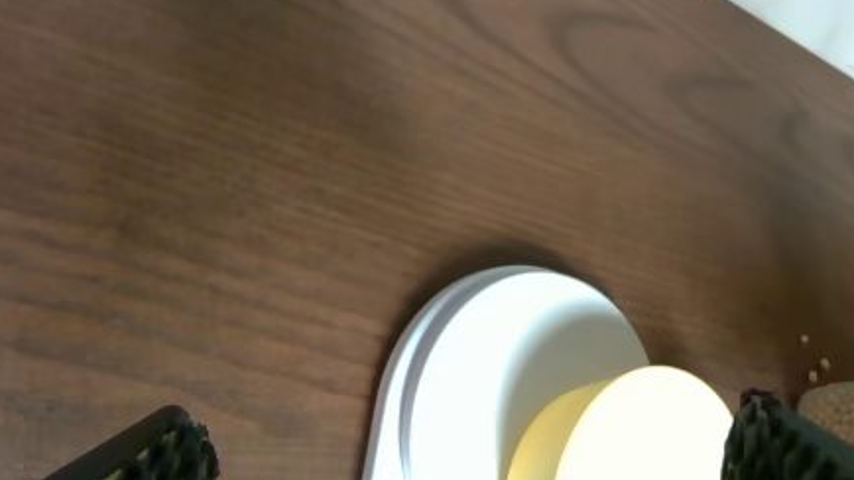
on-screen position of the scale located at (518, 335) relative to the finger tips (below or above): above
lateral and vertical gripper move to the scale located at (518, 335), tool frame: right 2 cm; down 10 cm
